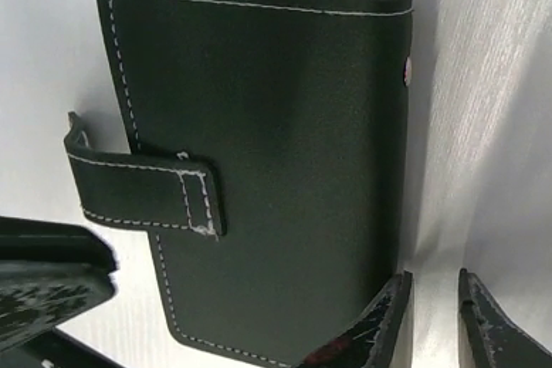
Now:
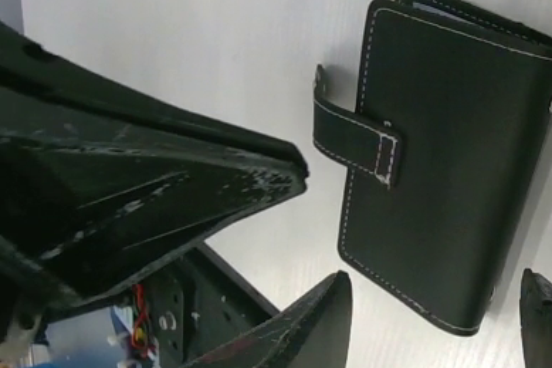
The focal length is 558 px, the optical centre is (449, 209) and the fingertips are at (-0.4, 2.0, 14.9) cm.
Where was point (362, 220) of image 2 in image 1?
[192, 288]
